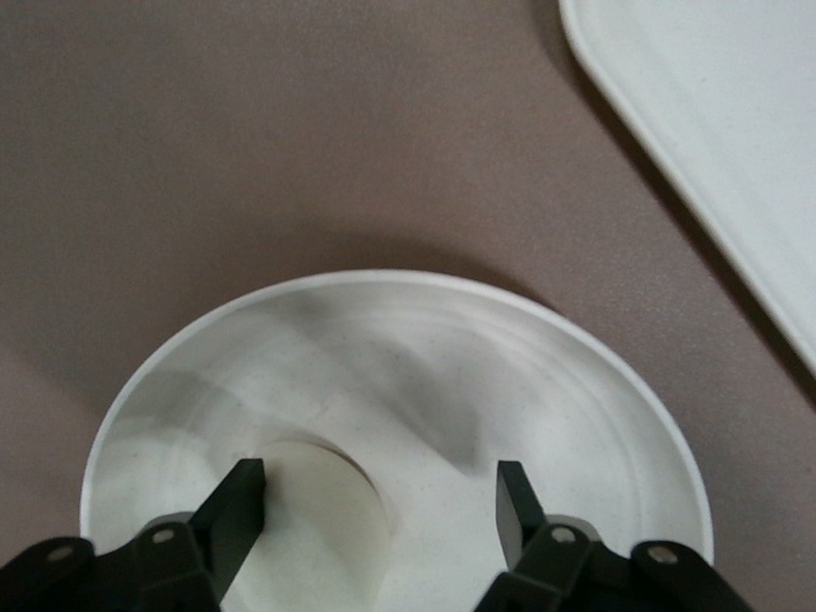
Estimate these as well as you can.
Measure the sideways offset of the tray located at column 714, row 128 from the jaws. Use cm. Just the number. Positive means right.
+9.2
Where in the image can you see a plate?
column 409, row 383
